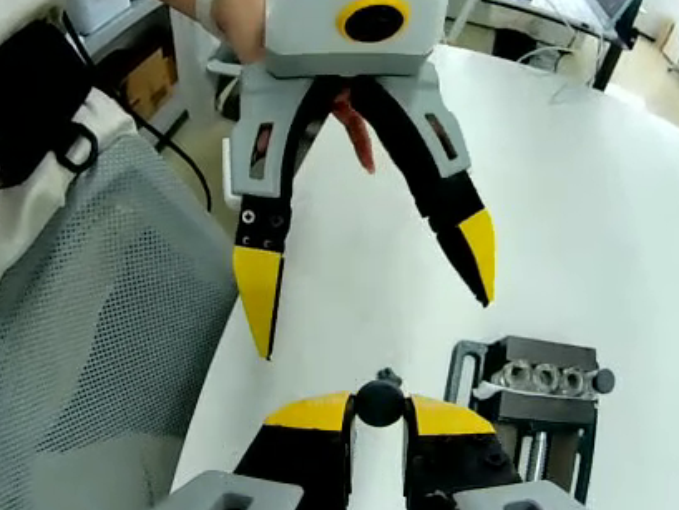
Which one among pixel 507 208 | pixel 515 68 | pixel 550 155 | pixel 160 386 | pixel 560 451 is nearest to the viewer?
pixel 560 451

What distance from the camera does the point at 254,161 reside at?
0.439 feet

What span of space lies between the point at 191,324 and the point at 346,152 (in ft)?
0.795

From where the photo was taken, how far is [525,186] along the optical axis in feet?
1.142

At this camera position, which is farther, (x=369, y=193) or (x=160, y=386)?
(x=369, y=193)

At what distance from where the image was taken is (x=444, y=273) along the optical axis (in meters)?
0.300

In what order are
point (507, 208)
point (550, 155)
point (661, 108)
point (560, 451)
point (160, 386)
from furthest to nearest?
point (661, 108), point (550, 155), point (507, 208), point (160, 386), point (560, 451)

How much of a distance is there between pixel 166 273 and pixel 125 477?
19.1 cm

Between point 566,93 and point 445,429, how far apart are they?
23.37 inches

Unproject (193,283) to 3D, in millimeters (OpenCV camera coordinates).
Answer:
(-127, 26, 287)

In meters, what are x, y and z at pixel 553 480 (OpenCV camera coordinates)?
(0.146, 0.167, 0.179)

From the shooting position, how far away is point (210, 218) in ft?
0.926

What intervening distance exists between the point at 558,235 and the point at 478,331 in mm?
145

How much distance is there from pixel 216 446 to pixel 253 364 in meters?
0.075

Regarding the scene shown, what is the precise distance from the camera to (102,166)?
0.655ft

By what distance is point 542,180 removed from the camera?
352 mm

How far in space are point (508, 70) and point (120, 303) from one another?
0.617 metres

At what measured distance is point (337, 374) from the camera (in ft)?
0.856

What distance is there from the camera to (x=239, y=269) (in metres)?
0.143

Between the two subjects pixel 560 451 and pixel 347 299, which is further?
pixel 347 299

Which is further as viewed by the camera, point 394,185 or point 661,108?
point 661,108

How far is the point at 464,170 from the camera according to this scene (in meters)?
0.166

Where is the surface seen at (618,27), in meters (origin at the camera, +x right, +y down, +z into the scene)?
(0.566, -0.461, 0.435)
